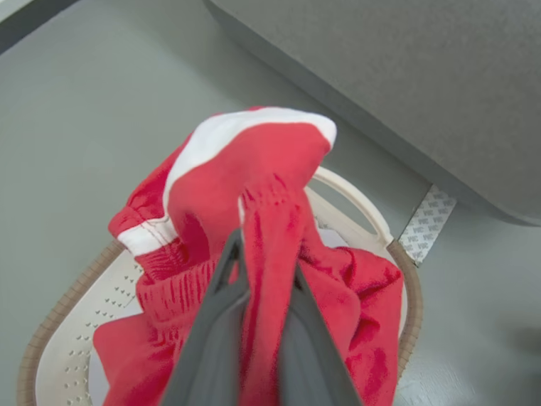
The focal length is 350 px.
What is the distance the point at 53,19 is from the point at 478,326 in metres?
0.765

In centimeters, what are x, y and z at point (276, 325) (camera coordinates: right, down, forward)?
(0.1, 2.6, 7.4)

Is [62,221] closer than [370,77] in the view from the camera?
No

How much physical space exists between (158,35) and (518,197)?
53.1cm

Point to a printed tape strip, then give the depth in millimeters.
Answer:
[427, 223], 490 millimeters

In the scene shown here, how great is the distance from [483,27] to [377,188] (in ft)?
0.846

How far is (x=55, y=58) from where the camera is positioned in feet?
1.650

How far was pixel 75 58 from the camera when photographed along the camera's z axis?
506 millimetres

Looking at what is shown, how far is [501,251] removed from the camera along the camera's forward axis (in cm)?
49.2

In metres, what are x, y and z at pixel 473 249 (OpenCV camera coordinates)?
(0.279, 0.065, 0.488)

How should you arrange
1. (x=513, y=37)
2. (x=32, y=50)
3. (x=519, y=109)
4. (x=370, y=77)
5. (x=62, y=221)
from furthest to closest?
(x=32, y=50) > (x=62, y=221) > (x=370, y=77) > (x=519, y=109) > (x=513, y=37)

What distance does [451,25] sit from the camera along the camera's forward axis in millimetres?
274

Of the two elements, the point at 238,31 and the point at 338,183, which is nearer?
the point at 338,183

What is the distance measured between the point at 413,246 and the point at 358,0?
12.27 inches

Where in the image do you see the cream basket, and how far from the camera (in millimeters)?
(68,338), 273 millimeters

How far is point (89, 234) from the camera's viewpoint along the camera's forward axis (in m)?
0.422

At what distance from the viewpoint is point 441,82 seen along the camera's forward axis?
1.030 feet

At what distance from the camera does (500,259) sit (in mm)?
488

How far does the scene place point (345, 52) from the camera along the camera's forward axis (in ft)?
1.175
